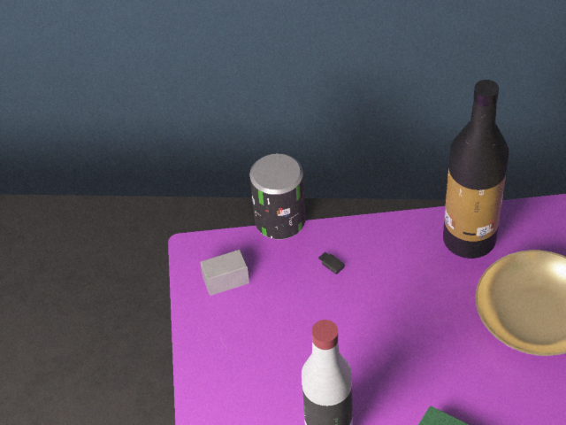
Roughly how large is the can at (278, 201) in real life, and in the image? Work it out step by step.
Real size ≈ 12.3 cm
Endpoints: (274, 154), (282, 238)
Size in pixels = √((282 - 274)² + (238 - 154)²) = 84 px
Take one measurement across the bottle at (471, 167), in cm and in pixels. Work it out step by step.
Real size ≈ 7.2 cm
Endpoints: (450, 165), (505, 172)
Size in pixels = √((505 - 450)² + (172 - 165)²) = 55 px
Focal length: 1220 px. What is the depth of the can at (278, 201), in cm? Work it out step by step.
Depth = focal length × real size / size in pixels = 1220 × 12.3 / 84 = 178.6 cm
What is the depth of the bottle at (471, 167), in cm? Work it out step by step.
Depth = focal length × real size / size in pixels = 1220 × 7.2 / 55 = 159.7 cm
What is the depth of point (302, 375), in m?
1.45
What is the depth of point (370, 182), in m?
2.24
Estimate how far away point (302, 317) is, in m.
1.67
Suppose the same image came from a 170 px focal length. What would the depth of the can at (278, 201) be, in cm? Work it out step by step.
Depth = focal length × real size / size in pixels = 170 × 12.3 / 84 = 24.9 cm
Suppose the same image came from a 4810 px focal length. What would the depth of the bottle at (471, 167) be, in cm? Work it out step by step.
Depth = focal length × real size / size in pixels = 4810 × 7.2 / 55 = 629.7 cm
